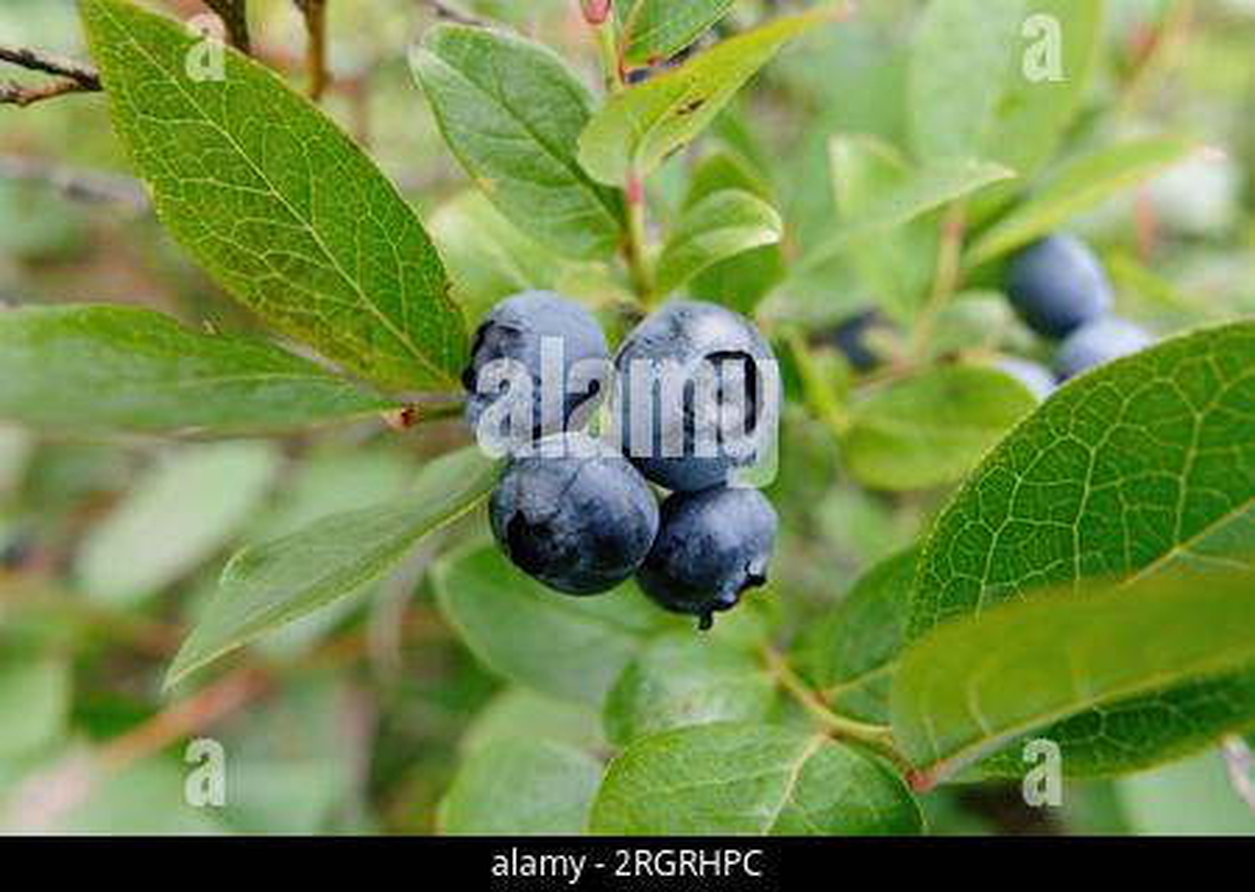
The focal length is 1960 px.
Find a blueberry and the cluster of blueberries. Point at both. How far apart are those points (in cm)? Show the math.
Blueberry: pixel (695, 397), depth ~ 13.8 cm
Cluster of blueberries: pixel (645, 444), depth ~ 13.9 cm
Gap in the image plane ~ 0.5 cm
Depth gap = 13.9 - 13.8 = 0.1 cm
Distance = sqrt(gap in the image plane**2 + depth gap**2) = sqrt(0.5**2 + 0.1**2) = 0.5 cm
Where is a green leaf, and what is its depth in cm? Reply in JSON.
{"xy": [751, 787], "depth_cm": 14.3}
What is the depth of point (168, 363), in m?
0.130
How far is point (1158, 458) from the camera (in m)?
0.130
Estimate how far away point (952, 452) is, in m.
0.177
